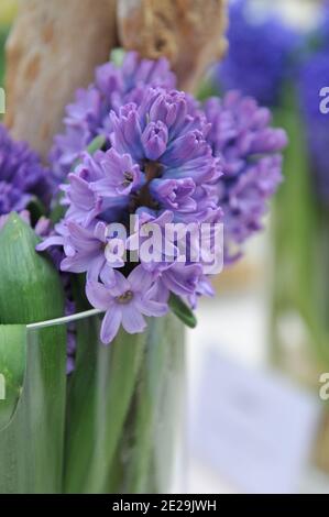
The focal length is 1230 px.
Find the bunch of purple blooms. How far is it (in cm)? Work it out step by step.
Position in the image: (157, 187)
Edge pixels: (102, 339), (193, 99)
Size in pixels = √((193 − 102)² + (339 − 99)²) = 257 px
Real size ≈ 14.0 cm
Distance = focal length × real size / size in pixels = 1230 × 14.0 / 257 = 67.0 cm
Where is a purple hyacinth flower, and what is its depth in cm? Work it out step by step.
Position in the image: (244, 164)
Edge pixels: (240, 94), (240, 254)
Size in pixels = 254 − 94 = 160 px
Real size ≈ 10.5 cm
Distance = focal length × real size / size in pixels = 1230 × 10.5 / 160 = 80.7 cm
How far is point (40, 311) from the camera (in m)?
0.69
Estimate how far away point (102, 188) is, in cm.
66.2
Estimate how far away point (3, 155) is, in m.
0.75
